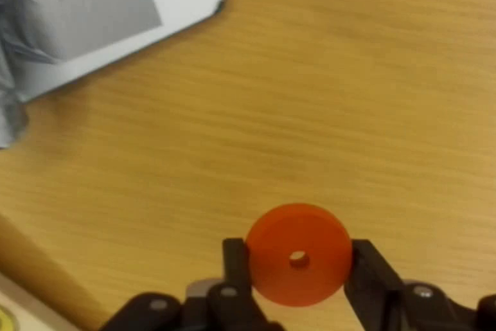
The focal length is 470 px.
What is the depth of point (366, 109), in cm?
19.2
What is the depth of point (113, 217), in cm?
21.2
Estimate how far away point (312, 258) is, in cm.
16.1
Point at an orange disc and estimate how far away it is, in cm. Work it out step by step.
Position in the image: (301, 252)
Endpoints: (293, 203), (306, 305)
Apparent size = √((306 - 293)² + (305 - 203)²) = 103 px
Physical size ≈ 3.6 cm
Depth = focal length · physical size / apparent size = 470 · 3.6 / 103 = 16.4 cm
